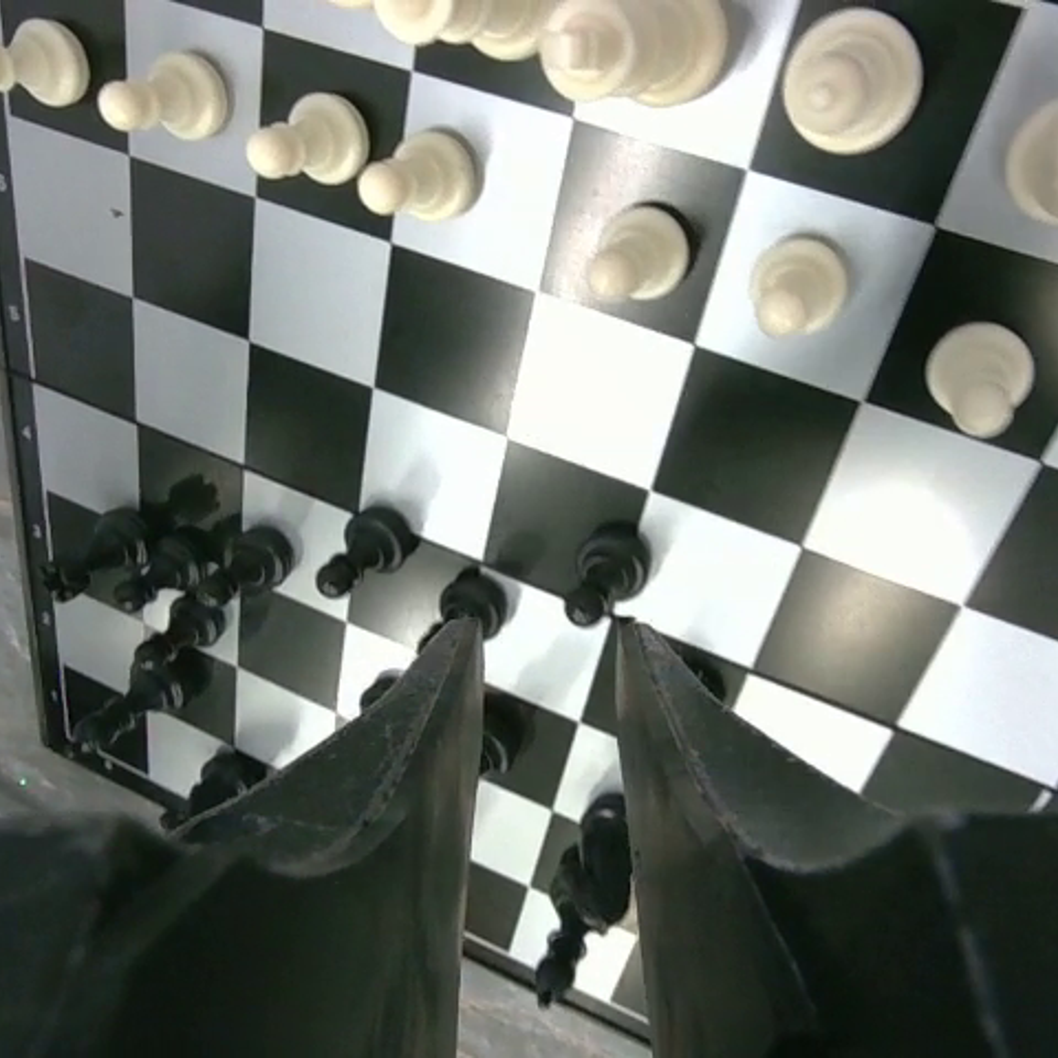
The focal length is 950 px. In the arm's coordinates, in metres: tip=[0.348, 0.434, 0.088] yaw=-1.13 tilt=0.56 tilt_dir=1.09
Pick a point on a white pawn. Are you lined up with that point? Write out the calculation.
White pawn: at (40, 65)
Where the gripper would land: (641, 512)
Gap right in the image ≈ -0.123 m
Gap up in the image ≈ 0.084 m
Image right, in the arm's axes = (cos(yaw), sin(yaw)) = (cos(-1.13), sin(-1.13)) = (0.427, -0.904)
Image up, in the arm's axes = (-sin(yaw), cos(yaw)) = (0.904, 0.427)
Move = gap right × image right + gap up × image up = -0.123 × (0.427, -0.904) + 0.084 × (0.904, 0.427) = (0.023, 0.147) m
New position = tip + move = (0.348, 0.434) + (0.023, 0.147) = (0.371, 0.581) m
Length of the move = √(0.023² + 0.147²) = 0.149 m
Lined up (within 0.02 m)? 0.149 ≥ 0.02, so no
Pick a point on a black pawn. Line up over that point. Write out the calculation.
Black pawn: at (380, 538)
Where the gripper would land: (641, 512)
Gap right in the image ≈ -0.060 m
Gap up in the image ≈ -0.014 m
Image right, in the arm's axes = (cos(yaw), sin(yaw)) = (cos(-1.13), sin(-1.13)) = (0.427, -0.904)
Image up, in the arm's axes = (-sin(yaw), cos(yaw)) = (0.904, 0.427)
Move = gap right × image right + gap up × image up = -0.060 × (0.427, -0.904) + (-0.014) × (0.904, 0.427) = (-0.038, 0.048) m
New position = tip + move = (0.348, 0.434) + (-0.038, 0.048) = (0.310, 0.482) m
Length of the move = √((-0.038)² + 0.048²) = 0.061 m
Lined up before the move (within 0.02 m)? 0.061 ≥ 0.02, so no
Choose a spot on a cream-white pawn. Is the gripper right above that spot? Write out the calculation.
Cream-white pawn: at (424, 181)
Where the gripper would land: (641, 512)
Gap right in the image ≈ -0.038 m
Gap up in the image ≈ 0.064 m
Image right, in the arm's axes = (cos(yaw), sin(yaw)) = (cos(-1.13), sin(-1.13)) = (0.427, -0.904)
Image up, in the arm's axes = (-sin(yaw), cos(yaw)) = (0.904, 0.427)
Move = gap right × image right + gap up × image up = -0.038 × (0.427, -0.904) + 0.064 × (0.904, 0.427) = (0.042, 0.062) m
New position = tip + move = (0.348, 0.434) + (0.042, 0.062) = (0.390, 0.496) m
Length of the move = √(0.042² + 0.062²) = 0.075 m
Lined up (within 0.02 m)? 0.075 ≥ 0.02, so no
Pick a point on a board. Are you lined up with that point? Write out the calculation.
Board: at (970, 611)
Where the gripper would land: (641, 512)
Gap right in the image ≈ 0.064 m
Gap up in the image ≈ -0.012 m
Image right, in the arm's axes = (cos(yaw), sin(yaw)) = (cos(-1.13), sin(-1.13)) = (0.427, -0.904)
Image up, in the arm's axes = (-sin(yaw), cos(yaw)) = (0.904, 0.427)
Move = gap right × image right + gap up × image up = 0.064 × (0.427, -0.904) + (-0.012) × (0.904, 0.427) = (0.016, -0.063) m
New position = tip + move = (0.348, 0.434) + (0.016, -0.063) = (0.364, 0.371) m
Length of the move = √(0.016² + (-0.063)²) = 0.065 m
Lined up (within 0.02 m)? 0.065 ≥ 0.02, so no
